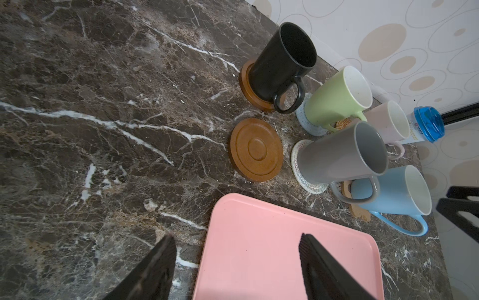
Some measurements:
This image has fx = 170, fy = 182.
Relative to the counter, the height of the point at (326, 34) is 1.2 inches.
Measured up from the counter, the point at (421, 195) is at 4.0 inches.
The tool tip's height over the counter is 6.0 inches.
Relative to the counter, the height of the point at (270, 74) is 2.4 inches.
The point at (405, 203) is 3.9 inches above the counter.
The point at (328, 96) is 2.9 inches above the counter.
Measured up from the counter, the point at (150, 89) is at 0.0 inches.
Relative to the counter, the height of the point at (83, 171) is 0.0 inches.
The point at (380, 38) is 3.9 inches above the counter.
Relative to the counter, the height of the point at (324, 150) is 2.8 inches.
